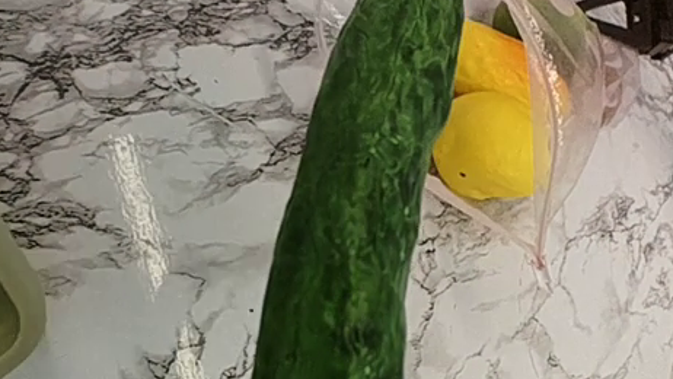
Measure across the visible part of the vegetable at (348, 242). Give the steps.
Actual size ≈ 2.2 cm
Endpoints: (281, 232), (412, 253)
Apparent size = sqrt((412 - 281)^2 + (253 - 232)^2) = 133 px
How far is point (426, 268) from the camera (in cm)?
28.7
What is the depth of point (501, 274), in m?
0.311
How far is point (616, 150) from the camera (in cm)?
39.9
